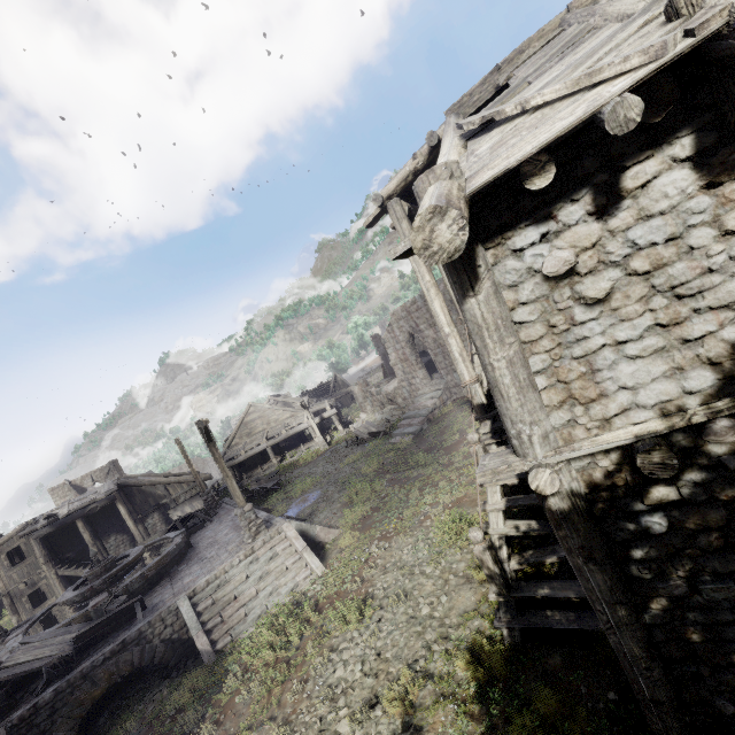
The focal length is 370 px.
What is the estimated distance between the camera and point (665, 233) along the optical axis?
10.9 ft

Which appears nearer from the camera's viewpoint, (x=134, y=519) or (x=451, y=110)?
(x=451, y=110)

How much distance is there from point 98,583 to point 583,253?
1825 centimetres

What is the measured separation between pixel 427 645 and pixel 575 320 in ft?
23.2

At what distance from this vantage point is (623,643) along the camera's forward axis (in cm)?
405

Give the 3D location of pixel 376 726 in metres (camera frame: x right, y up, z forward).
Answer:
(0.15, -6.11, 6.25)

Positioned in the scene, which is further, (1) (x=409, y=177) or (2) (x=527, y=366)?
(1) (x=409, y=177)

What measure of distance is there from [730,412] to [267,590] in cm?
1240

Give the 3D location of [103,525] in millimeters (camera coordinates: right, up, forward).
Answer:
(-18636, -11165, 25984)

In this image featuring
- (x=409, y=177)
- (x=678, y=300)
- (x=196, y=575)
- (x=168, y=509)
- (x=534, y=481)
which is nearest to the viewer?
(x=678, y=300)

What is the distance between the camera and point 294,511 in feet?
64.0

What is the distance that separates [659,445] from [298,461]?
31.6m

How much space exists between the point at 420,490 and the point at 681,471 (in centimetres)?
1159

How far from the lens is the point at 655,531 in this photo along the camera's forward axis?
149 inches

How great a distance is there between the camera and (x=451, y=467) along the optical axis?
1502 centimetres

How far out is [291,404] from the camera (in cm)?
5006

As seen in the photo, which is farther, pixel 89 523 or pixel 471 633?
pixel 89 523

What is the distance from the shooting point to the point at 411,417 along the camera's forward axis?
2466 centimetres

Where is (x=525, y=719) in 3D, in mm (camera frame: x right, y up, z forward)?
(2169, -4834, 5047)

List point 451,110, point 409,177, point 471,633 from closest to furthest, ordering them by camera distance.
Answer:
point 471,633
point 451,110
point 409,177

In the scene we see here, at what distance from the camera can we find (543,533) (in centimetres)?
721

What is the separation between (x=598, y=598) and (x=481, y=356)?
2.98 m

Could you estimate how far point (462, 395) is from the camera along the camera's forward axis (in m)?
24.5
